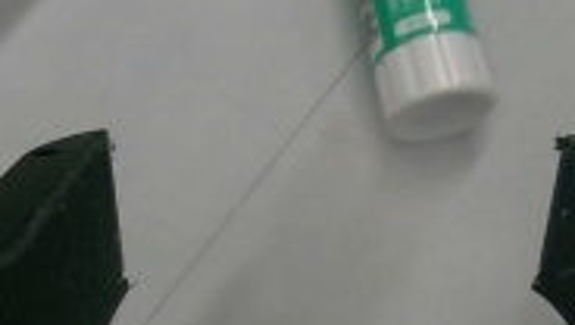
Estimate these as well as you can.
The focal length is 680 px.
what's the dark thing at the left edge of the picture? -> a gripper finger
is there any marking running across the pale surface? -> yes, a thin dark line runs diagonally across it.
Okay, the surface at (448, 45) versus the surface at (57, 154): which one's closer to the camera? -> surface at (57, 154)
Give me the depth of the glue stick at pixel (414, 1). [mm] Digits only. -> 154
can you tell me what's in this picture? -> a green and white glue stick lies on a pale grey surface, with the dark jaws of a gripper on either side.
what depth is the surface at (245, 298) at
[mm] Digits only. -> 151
